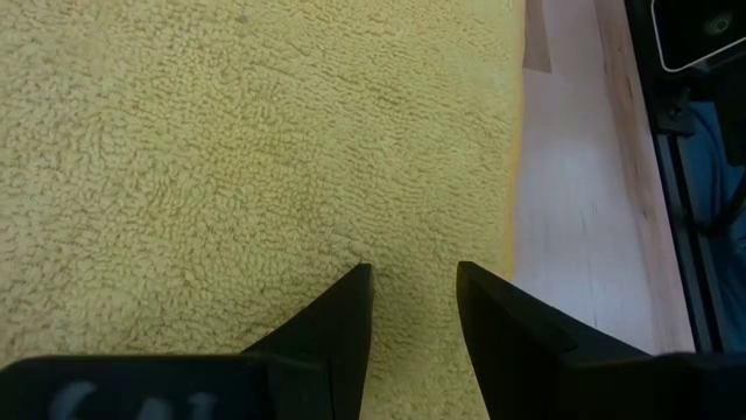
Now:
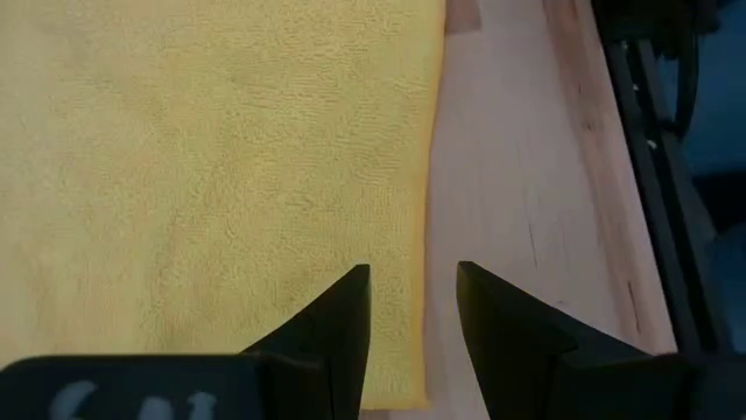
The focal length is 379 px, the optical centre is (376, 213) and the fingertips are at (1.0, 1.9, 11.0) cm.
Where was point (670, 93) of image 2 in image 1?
[704, 198]
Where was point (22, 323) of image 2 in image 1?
out of view
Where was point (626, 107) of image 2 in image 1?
[672, 202]
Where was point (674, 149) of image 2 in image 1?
[706, 250]
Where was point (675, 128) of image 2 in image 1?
[707, 232]
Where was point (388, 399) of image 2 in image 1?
out of view
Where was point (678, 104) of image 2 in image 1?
[712, 211]
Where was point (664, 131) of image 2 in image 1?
[699, 233]
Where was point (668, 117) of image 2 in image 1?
[703, 220]
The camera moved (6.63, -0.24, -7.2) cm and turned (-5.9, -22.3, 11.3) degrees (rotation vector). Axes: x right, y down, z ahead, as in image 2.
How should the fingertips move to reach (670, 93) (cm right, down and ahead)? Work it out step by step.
Match in image 1: (704, 198)
Lens distortion: small
Without the rotation = (704, 198) rotated by (5.9, 22.3, -11.3) degrees = (1118, 3)
Disparity in x = 1118 - 670 = 448 px
Pixels from centre = 1118 - 376 = 742 px
Depth = (focal length · move right - pixels from centre · move ahead) / disparity = (379 · 6.63 - 742 · (-7.2)) / 448 = (2512.77 - (-5342.4)) / 448 = 7855.17 / 448 = 17.5 cm
Right of the camera ≈ 13.8 cm
Down from the camera ≈ -5.6 cm
Offset = (right, down, depth) - fingertips = (13.8, -5.6, 17.5) - (1.0, 1.9, 11.0) = (12.8, -7.5, 6.5) cm
Would the fingertips close on that exact spot? no
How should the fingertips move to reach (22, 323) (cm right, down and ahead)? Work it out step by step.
Match in image 1: out of view, so can't triangulate
Depth by eye ≈ 18.6 cm
Right of the camera ≈ -17.6 cm
Down from the camera ≈ 5.5 cm
Offset = (right, down, depth) - fingertips = (-17.6, 5.5, 18.6) - (1.0, 1.9, 11.0) = (-18.6, 3.6, 7.6) cm
Would the fingertips close on that exact spot? no
